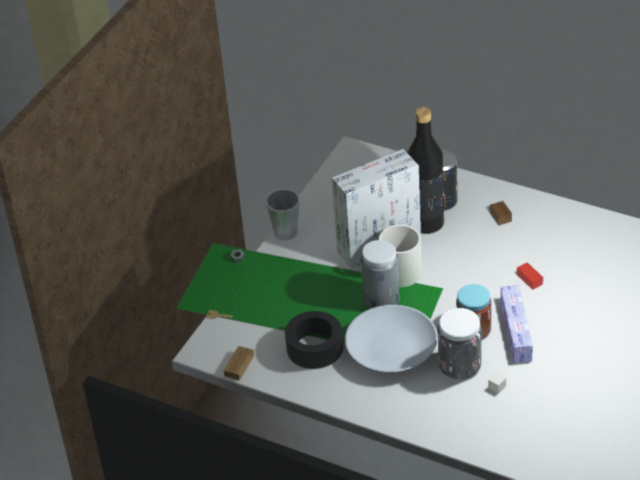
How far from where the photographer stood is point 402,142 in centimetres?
508.7

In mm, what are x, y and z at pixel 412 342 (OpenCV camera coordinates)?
(184, 203, 3470)

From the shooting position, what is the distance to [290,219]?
12.049 ft

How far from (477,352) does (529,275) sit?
0.909 ft

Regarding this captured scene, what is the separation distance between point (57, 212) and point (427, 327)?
782 mm

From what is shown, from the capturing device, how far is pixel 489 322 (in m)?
3.452

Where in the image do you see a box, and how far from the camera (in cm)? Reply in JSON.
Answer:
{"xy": [374, 202], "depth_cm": 355.5}

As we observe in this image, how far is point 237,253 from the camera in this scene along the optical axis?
3.686 meters

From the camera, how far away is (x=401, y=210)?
3.609 metres

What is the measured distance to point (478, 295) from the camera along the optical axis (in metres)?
3.423

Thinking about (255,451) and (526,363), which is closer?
(255,451)

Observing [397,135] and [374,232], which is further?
[397,135]

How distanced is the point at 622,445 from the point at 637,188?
1.740 meters

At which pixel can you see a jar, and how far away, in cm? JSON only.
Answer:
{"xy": [459, 343], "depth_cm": 332.3}

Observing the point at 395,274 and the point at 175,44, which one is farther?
the point at 175,44

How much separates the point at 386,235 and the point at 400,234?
0.032 metres

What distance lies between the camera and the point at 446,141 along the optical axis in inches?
199.92

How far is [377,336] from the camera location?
3.488 metres

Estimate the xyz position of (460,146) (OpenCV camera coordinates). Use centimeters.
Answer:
(40.6, -27.0, 505.7)
